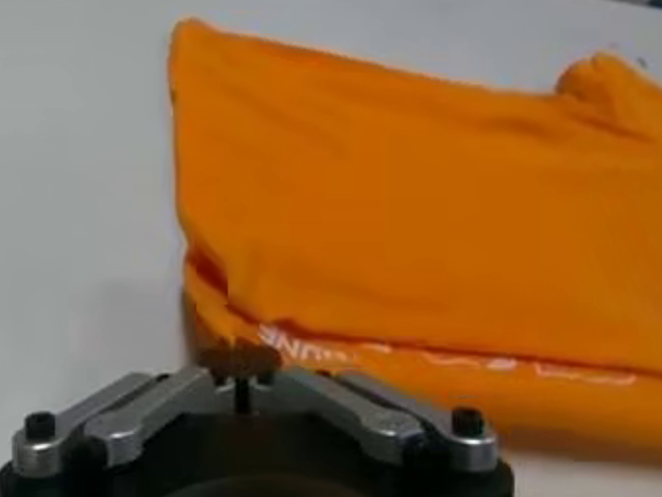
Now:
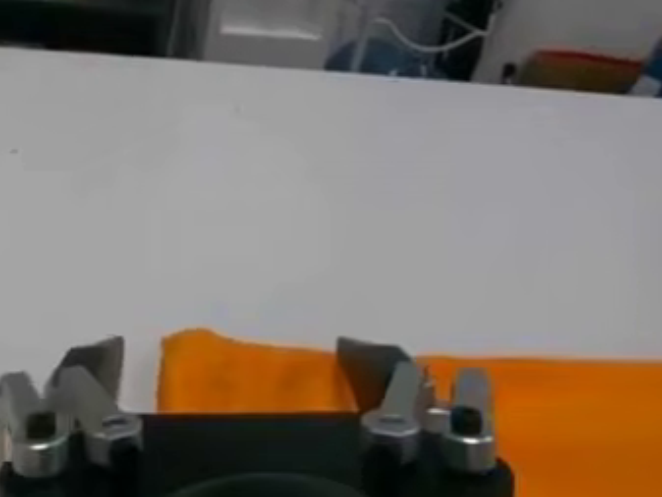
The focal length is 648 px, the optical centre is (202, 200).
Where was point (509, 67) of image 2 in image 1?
hidden
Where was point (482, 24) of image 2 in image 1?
out of view
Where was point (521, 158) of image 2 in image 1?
[420, 2]
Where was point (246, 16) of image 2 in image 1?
out of view
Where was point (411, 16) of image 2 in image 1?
out of view
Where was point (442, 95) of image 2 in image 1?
out of view
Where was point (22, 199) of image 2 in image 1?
out of view
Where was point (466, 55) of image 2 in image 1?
out of view
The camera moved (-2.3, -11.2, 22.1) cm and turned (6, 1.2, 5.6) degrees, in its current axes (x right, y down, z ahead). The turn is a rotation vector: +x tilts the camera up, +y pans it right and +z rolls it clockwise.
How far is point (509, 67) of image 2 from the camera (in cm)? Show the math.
In image 1: hidden, so can't triangulate
Depth by eye ≈ 178.4 cm
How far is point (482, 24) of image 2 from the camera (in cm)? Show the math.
In image 1: out of view, so can't triangulate
Depth by eye ≈ 159.9 cm
